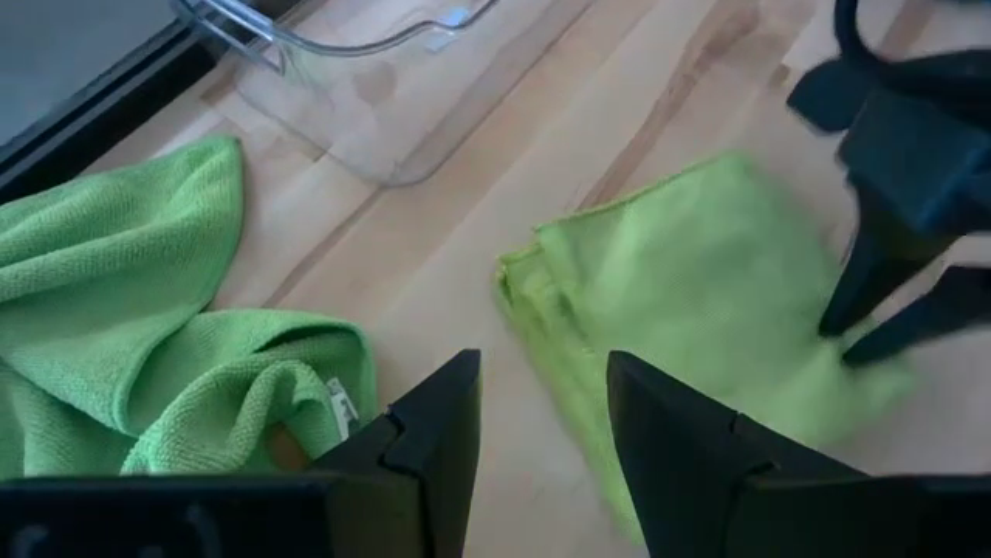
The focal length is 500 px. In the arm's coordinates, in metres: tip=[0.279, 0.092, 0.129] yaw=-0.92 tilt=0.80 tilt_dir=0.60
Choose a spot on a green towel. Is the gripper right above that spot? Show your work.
Green towel: pixel (683, 276)
Going straight down, the gripper lands at: (508, 449)
Error right in the image ≈ 0.090 m
Error up in the image ≈ 0.084 m
Image right, in the arm's axes = (cos(yaw), sin(yaw)) = (cos(-0.92), sin(-0.92)) = (0.606, -0.796)
Image up, in the arm's axes = (-sin(yaw), cos(yaw)) = (0.796, 0.606)
Move = error right × image right + error up × image up = 0.090 × (0.606, -0.796) + 0.084 × (0.796, 0.606) = (0.121, -0.021) m
Goal = tip + move = (0.279, 0.092) + (0.121, -0.021) = (0.400, 0.071) m
Length of the move = √(0.121² + (-0.021)²) = 0.123 m
Lined up (within 0.02 m)? 0.123 ≥ 0.02, so no
